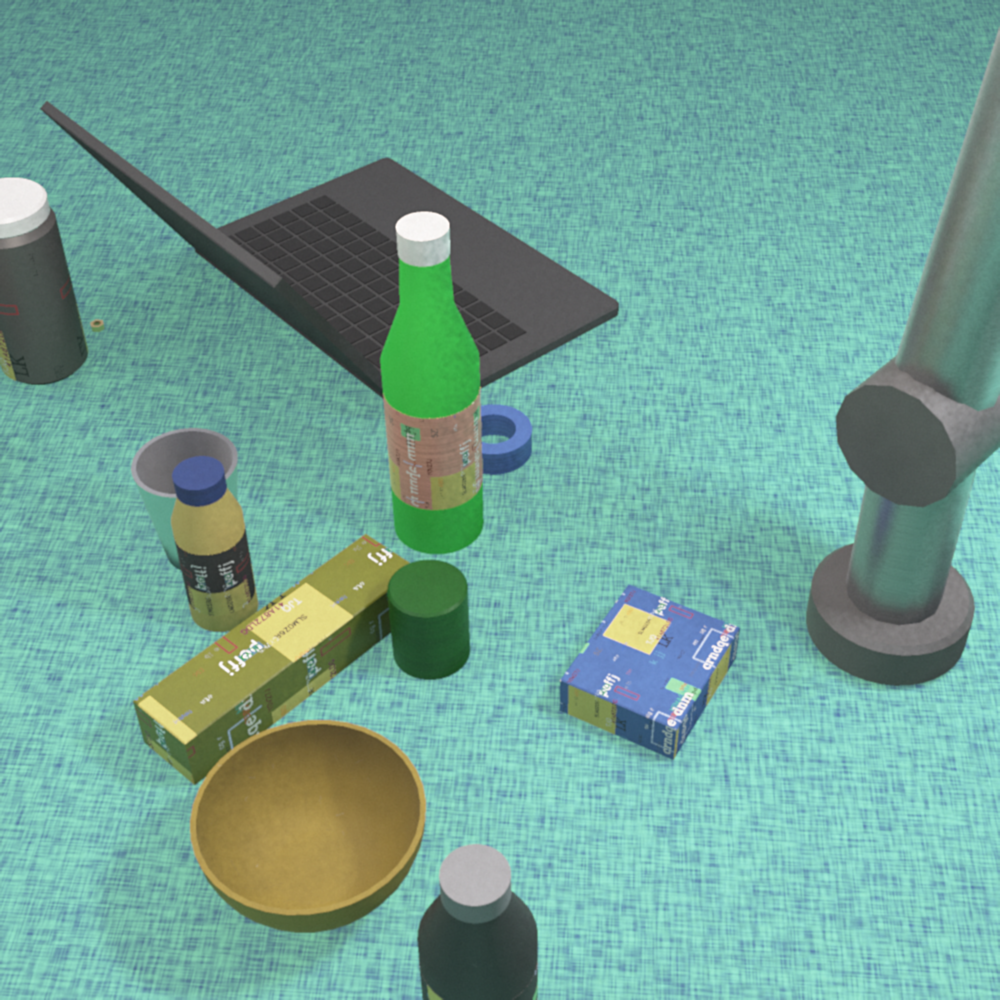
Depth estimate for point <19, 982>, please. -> approx. 76.5 cm
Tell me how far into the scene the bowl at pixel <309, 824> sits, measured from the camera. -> approx. 82.8 cm
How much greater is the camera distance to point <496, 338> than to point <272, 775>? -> approx. 31.6 cm
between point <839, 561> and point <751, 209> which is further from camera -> point <751, 209>
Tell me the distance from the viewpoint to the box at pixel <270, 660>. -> approx. 87.2 cm
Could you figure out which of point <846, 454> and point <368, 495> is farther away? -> point <368, 495>
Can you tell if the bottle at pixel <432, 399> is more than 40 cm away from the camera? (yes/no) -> yes
